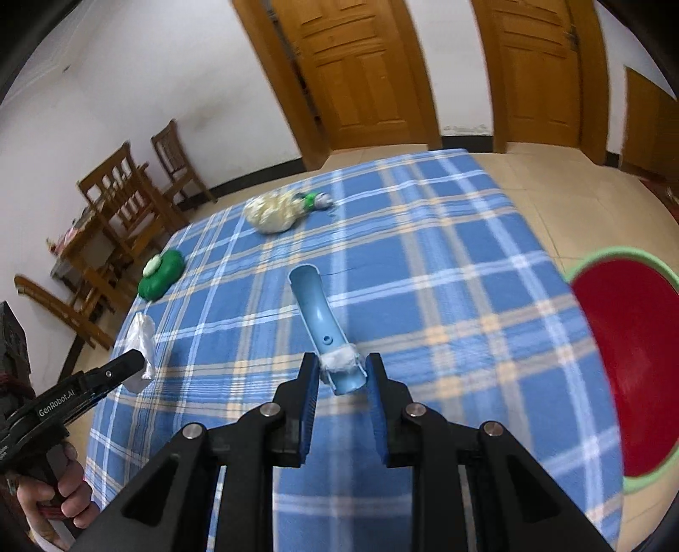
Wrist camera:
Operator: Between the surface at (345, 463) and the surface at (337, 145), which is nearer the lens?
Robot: surface at (345, 463)
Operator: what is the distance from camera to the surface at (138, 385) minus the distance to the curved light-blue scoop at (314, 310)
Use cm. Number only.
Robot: 2.5
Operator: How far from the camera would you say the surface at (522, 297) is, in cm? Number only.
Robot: 15.3
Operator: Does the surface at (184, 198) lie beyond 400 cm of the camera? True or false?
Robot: False
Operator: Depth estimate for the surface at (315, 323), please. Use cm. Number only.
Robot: 14.6
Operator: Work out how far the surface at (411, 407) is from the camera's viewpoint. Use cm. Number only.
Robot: 7.7
